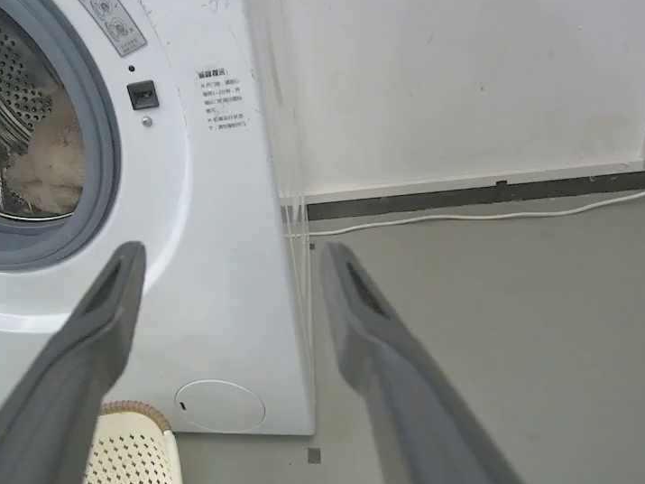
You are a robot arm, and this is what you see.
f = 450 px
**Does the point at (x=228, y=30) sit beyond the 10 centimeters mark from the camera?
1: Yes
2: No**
1: Yes

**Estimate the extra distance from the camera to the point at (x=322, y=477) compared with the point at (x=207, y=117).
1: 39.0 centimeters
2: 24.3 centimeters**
2: 24.3 centimeters

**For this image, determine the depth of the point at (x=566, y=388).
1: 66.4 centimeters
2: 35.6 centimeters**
1: 66.4 centimeters

